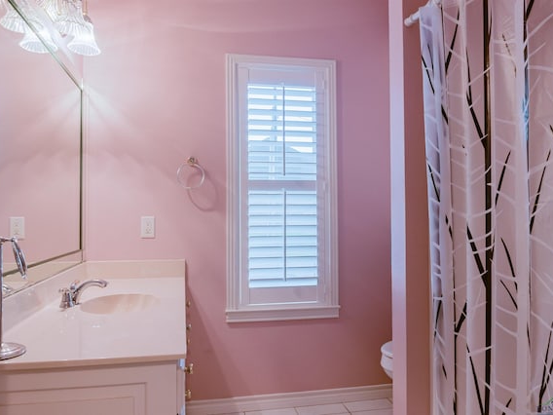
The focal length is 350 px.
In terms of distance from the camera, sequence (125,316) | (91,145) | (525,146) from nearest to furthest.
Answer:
(525,146) → (125,316) → (91,145)

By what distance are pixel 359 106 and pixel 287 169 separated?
663 millimetres

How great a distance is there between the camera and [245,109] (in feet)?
7.27

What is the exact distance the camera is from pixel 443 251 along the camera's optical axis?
119 cm

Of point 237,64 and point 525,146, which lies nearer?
point 525,146

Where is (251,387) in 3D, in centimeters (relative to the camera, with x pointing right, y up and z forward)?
(-16, -112, 221)

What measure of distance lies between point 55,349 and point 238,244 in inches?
50.2

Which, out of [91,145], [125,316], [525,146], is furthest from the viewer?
[91,145]

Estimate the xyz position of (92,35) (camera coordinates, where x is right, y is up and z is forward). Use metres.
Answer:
(-0.93, 0.86, 1.76)

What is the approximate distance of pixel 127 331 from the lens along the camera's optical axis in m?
1.13

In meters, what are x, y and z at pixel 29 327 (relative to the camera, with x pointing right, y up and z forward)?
(-0.85, -0.41, 1.20)

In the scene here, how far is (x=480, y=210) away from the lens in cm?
114

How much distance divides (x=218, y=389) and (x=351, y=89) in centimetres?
210

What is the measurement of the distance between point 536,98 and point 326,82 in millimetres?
1475

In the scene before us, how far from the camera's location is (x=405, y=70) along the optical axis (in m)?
1.34

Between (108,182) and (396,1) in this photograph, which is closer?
(396,1)

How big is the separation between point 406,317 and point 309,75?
5.31 ft

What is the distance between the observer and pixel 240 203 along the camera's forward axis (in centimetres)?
221

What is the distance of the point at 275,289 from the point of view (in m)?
2.23

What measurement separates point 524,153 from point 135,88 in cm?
199

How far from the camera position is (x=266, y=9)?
7.48ft

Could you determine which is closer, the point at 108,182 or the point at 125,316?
the point at 125,316

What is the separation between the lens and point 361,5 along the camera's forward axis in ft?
7.93
